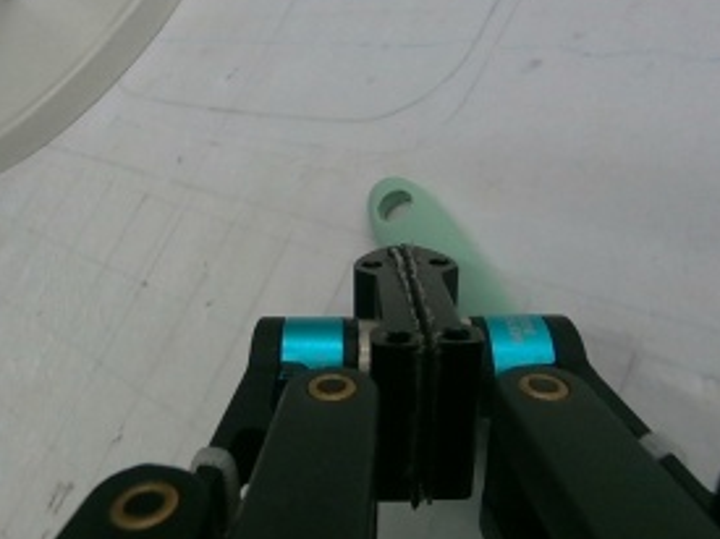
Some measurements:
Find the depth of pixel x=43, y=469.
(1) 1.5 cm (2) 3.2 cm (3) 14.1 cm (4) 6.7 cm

(3)

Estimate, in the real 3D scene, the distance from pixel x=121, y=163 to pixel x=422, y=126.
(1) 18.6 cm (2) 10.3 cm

(2)

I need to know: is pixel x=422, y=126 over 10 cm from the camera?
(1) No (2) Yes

(2)

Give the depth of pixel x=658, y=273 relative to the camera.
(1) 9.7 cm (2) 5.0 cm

(1)

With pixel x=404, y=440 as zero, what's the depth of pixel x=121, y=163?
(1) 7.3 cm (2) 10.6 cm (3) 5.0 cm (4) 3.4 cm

(2)

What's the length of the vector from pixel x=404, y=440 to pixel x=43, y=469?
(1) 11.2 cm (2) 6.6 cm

(1)

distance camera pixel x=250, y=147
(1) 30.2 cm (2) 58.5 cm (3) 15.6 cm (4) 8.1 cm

(3)

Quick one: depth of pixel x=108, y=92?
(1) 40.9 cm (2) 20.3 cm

(2)

